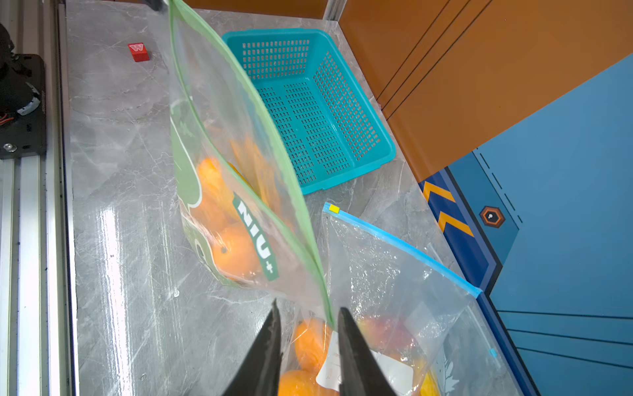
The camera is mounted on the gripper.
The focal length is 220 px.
Does the extended centerline of the gripper come within 3 cm of the blue zipper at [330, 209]?
=> no
How far ahead of your fingertips is the blue zipper, counting only the way the gripper faces?
=> ~21.1 cm
